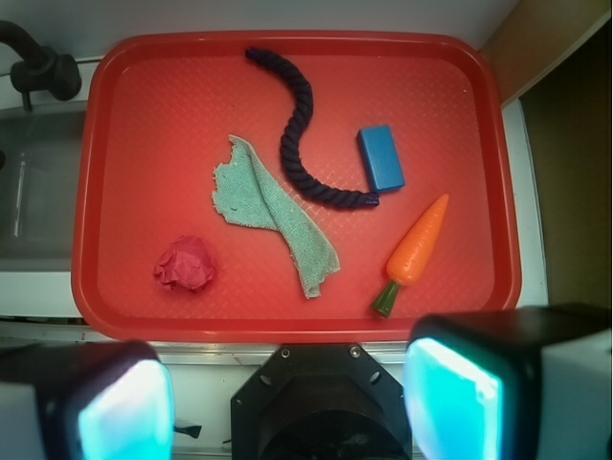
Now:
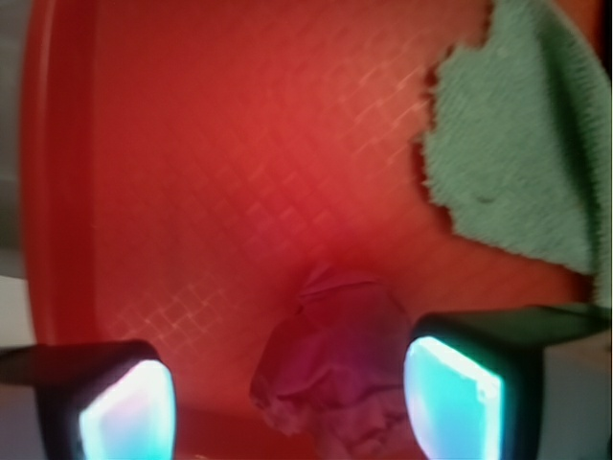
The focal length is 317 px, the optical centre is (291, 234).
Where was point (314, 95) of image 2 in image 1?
[178, 182]
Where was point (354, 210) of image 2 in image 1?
[193, 218]
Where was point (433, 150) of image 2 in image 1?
[214, 195]
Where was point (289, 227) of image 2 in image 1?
[171, 227]
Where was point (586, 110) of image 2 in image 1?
[260, 176]
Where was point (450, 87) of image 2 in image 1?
[219, 176]
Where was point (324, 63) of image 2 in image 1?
[180, 173]
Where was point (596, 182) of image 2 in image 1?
[267, 197]
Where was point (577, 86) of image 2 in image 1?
[257, 170]
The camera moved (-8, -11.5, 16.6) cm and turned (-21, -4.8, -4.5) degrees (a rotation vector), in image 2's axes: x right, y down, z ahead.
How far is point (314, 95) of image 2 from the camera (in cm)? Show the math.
In image 1: (178, 182)
Lens distortion: small
Without the rotation = (178, 182) rotated by (21, 4.8, 4.5) degrees = (203, 43)
Shift in x = 203 - 314 = -111 px
Pixels from centre = 203 - 291 = -88 px
Depth = (focal length * move right - pixels from centre * move ahead) / shift = (317 * (-8) - (-88) * 16.6) / (-111) = (-2536 - (-1460.8)) / (-111) = -1075.2 / (-111) = 9.7 cm
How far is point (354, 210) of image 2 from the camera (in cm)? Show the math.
In image 1: (193, 218)
Lens distortion: small
Without the rotation = (193, 218) rotated by (21, 4.8, 4.5) degrees = (220, 88)
Shift in x = 220 - 354 = -134 px
Pixels from centre = 220 - 291 = -71 px
Depth = (focal length * move right - pixels from centre * move ahead) / shift = (317 * (-8) - (-71) * 16.6) / (-134) = (-2536 - (-1178.6)) / (-134) = -1357.4 / (-134) = 10.1 cm
